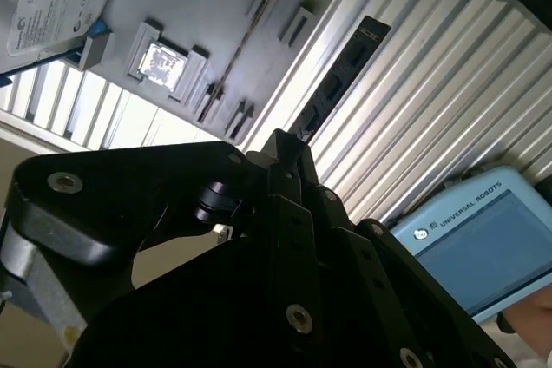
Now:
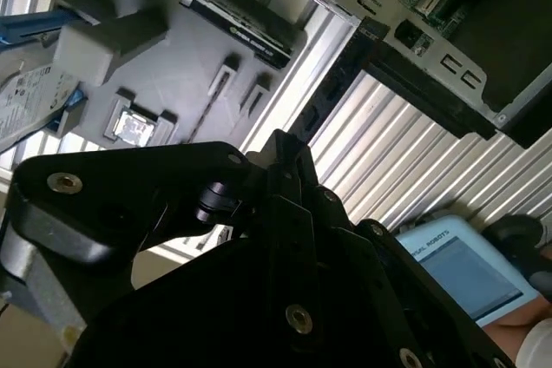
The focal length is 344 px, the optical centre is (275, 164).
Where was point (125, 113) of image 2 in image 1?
[153, 45]
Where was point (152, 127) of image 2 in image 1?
[182, 62]
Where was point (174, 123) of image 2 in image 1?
[206, 58]
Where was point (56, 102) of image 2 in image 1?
[80, 26]
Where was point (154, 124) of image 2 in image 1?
[184, 59]
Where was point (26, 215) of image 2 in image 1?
on the gripper
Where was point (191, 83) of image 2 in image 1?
[226, 11]
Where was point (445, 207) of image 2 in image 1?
[495, 158]
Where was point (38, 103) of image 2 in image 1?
[62, 17]
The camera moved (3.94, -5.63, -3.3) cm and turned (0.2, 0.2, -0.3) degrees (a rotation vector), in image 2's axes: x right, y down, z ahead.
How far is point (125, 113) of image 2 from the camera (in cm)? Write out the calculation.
In image 1: (153, 45)
Lens distortion: small
Without the rotation = (153, 45) rotated by (-0.2, -0.2, 0.3) degrees = (152, 46)
Parallax in y = 46 - 113 = -67 px
Pixels from centre = 46 - 164 = -118 px
Depth = (focal length · move down - pixels from centre · move ahead) / parallax = (344 · (-5.63) - (-118) · (-3.3)) / (-67) = (-1936.72 - 389.4) / (-67) = -2326.12 / (-67) = 34.7 cm
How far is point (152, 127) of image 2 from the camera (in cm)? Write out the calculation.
In image 1: (182, 62)
Lens distortion: small
Without the rotation = (182, 62) rotated by (-0.2, -0.2, 0.3) degrees = (181, 63)
Parallax in y = 63 - 127 = -64 px
Pixels from centre = 63 - 164 = -101 px
Depth = (focal length · move down - pixels from centre · move ahead) / parallax = (344 · (-5.63) - (-101) · (-3.3)) / (-64) = (-1936.72 - 333.3) / (-64) = -2270.02 / (-64) = 35.5 cm
